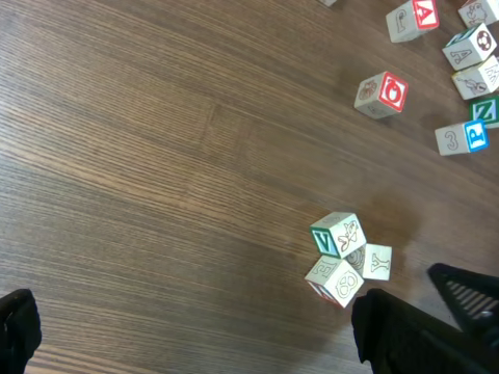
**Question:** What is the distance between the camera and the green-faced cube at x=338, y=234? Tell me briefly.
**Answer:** The camera sees the green-faced cube at x=338, y=234 at a depth of 283 millimeters.

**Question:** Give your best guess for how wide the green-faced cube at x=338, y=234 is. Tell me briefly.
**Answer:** The breadth of the green-faced cube at x=338, y=234 is about 40 millimeters.

